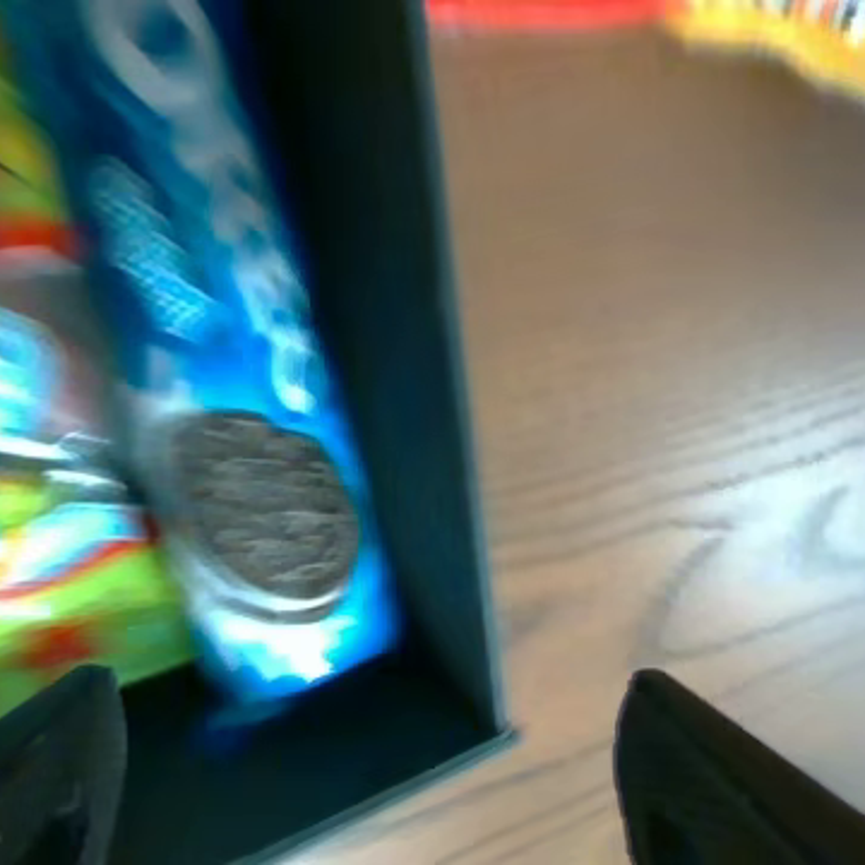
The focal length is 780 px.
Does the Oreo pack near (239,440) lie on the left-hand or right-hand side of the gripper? left
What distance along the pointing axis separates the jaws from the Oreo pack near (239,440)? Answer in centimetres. 6.4 cm
